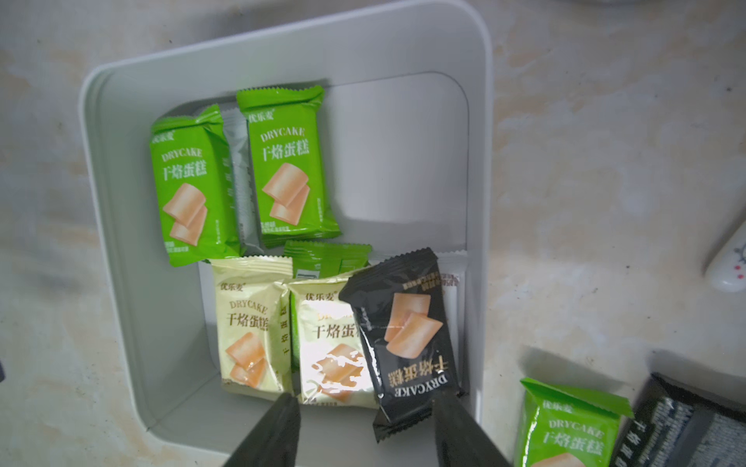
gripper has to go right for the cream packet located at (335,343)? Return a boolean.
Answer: False
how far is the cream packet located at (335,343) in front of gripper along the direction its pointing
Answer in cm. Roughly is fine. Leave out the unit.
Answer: 4
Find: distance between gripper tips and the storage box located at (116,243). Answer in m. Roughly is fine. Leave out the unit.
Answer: 0.15
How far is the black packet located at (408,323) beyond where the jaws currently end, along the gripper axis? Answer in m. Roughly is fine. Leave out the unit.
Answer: 0.04
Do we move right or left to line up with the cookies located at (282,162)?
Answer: left
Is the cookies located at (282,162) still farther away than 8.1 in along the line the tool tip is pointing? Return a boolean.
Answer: False
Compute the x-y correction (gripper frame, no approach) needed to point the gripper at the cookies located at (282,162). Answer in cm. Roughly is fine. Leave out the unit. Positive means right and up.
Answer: [-5, 6]
